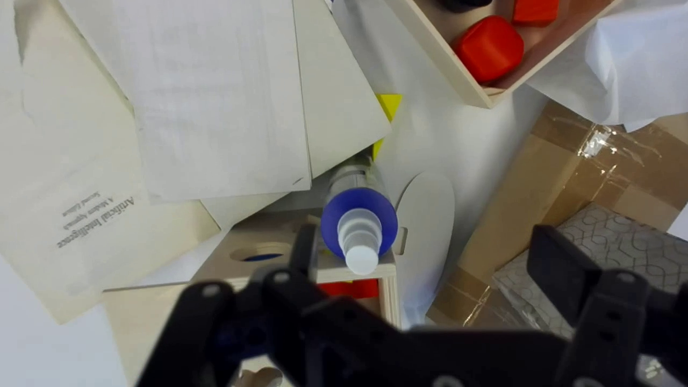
What would you say the width of the red block seen at x=488, y=47 is?
(A) 0.106 m (B) 0.022 m (C) 0.010 m (D) 0.048 m
Answer:
D
What depth does the camera see the red block seen at x=488, y=47 at?
(A) 0.321 m (B) 0.197 m
Answer:
A
What's the straight distance from the red block seen at x=488, y=47 over to the cardboard box seen at x=583, y=163?
(A) 0.071 m (B) 0.250 m (C) 0.133 m
Answer:
C
